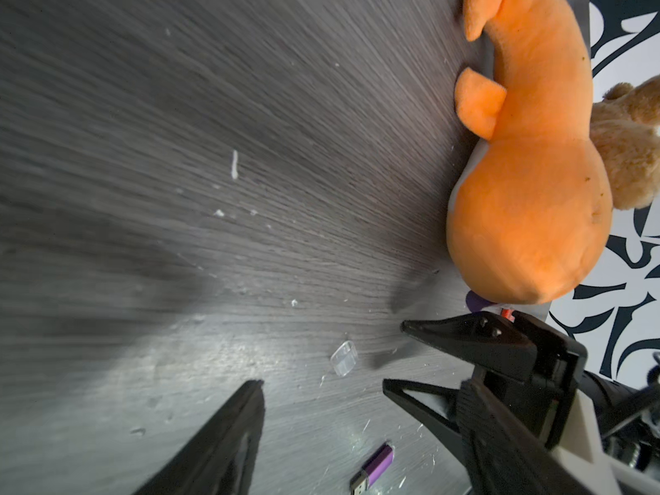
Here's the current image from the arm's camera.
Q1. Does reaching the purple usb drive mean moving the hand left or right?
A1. right

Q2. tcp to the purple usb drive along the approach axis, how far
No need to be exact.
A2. 7 cm

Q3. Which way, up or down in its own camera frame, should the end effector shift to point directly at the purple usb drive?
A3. down

